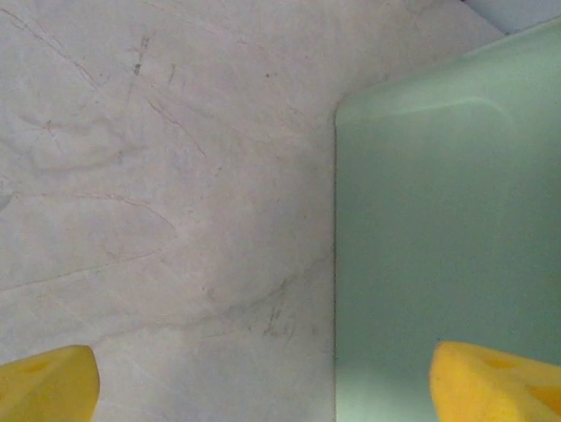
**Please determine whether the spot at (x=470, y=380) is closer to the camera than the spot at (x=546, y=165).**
Yes.

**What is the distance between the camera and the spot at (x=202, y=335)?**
Approximately 285 millimetres.

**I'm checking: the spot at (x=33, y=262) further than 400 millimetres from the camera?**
No.

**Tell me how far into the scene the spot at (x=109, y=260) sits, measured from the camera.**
Approximately 247 millimetres.

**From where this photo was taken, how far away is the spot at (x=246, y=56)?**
Approximately 298 millimetres.

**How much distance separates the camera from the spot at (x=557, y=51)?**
Approximately 198 millimetres.

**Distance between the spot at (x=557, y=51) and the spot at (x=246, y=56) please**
Approximately 188 millimetres.

